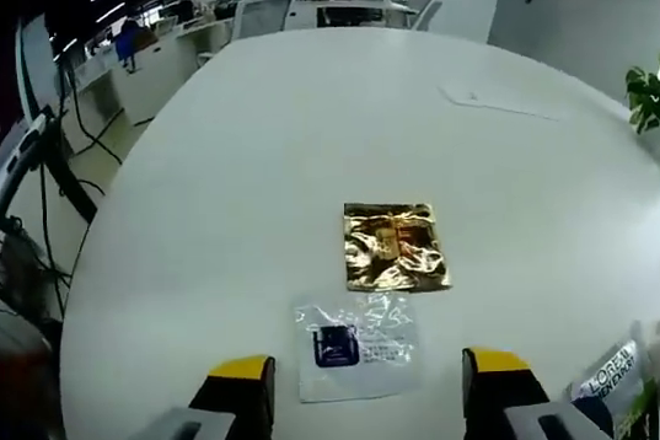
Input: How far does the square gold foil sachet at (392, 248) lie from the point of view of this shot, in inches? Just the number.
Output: 6
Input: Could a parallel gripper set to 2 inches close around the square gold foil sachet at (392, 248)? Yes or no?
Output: no
